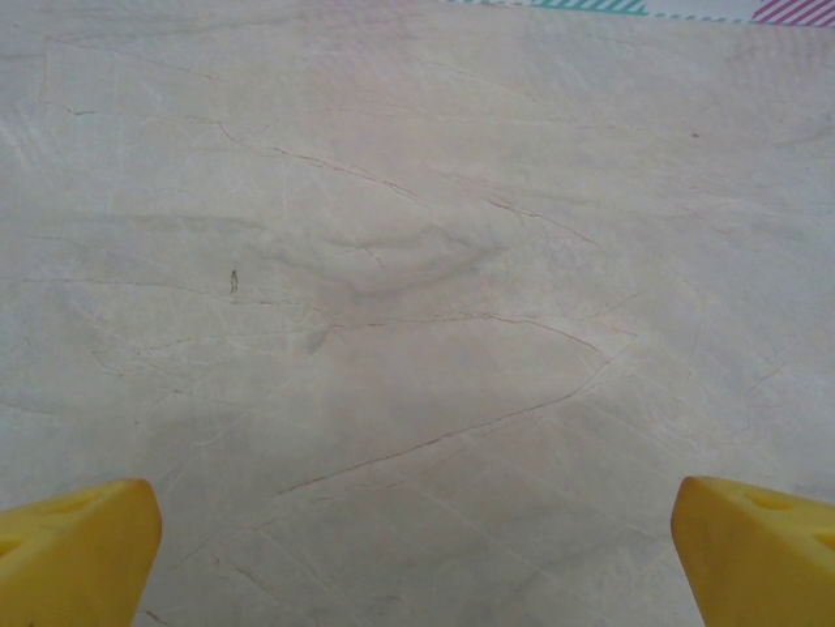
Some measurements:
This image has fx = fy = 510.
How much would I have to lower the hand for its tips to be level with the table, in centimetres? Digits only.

5.4

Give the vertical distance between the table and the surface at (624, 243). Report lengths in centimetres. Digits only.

0.0

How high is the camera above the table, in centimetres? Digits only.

14.9

